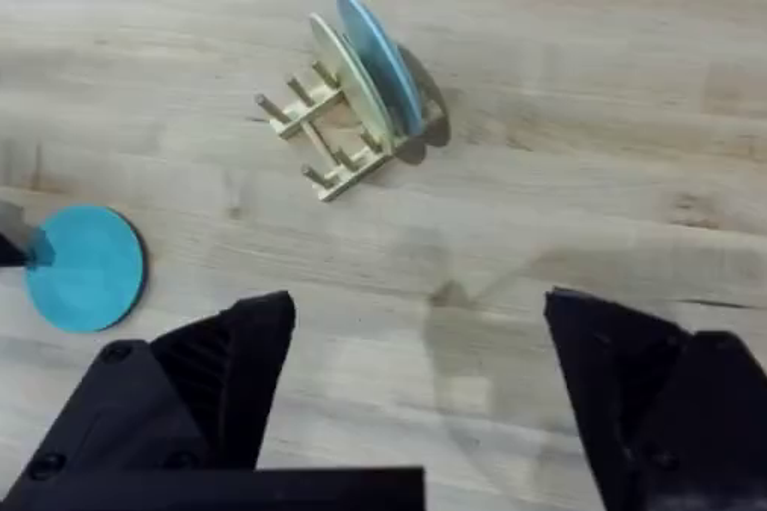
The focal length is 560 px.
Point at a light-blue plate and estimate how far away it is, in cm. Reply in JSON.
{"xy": [87, 270], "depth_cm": 50.4}
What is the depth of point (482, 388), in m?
0.46
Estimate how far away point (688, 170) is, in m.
0.44
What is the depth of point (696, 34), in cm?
44.4
